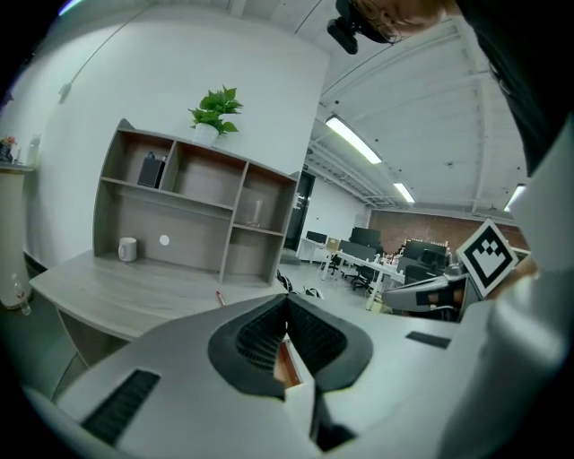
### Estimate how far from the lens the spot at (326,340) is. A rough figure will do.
6cm, roughly.

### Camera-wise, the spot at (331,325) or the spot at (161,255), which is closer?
I'd say the spot at (331,325).

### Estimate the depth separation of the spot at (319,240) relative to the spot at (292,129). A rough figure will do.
252cm more distance.

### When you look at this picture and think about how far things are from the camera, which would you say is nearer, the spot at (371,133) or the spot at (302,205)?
The spot at (371,133) is in front.

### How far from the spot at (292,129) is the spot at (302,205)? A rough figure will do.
Roughly 315cm in a straight line.

